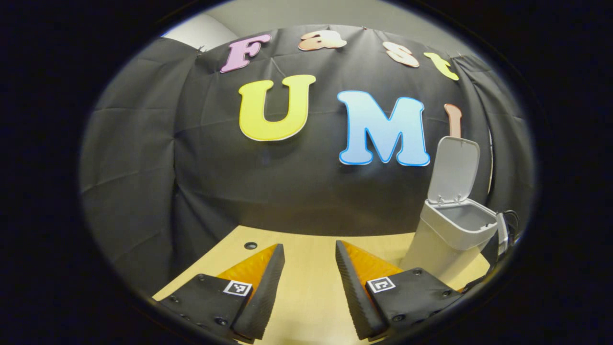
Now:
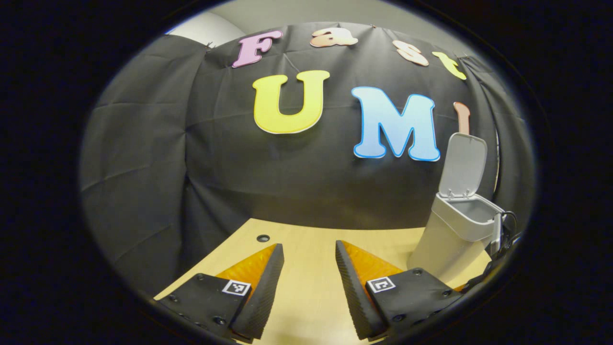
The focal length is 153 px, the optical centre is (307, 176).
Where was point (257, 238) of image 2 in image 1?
[245, 246]
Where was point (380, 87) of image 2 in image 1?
[367, 91]
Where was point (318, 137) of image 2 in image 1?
[304, 143]
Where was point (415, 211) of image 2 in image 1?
[404, 218]
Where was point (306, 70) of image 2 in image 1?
[292, 75]
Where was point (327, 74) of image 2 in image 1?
[313, 79]
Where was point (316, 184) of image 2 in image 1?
[302, 191]
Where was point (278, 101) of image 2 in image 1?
[263, 108]
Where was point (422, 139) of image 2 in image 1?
[411, 143]
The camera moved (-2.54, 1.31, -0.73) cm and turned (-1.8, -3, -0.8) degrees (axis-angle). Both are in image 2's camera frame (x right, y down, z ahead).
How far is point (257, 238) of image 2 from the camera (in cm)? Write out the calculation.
Match in image 1: (245, 246)
Lens distortion: too large to triangulate
Depth: about 61.0 cm
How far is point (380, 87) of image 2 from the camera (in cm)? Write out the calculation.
Match in image 1: (367, 91)
Lens distortion: too large to triangulate
Depth: about 48.8 cm
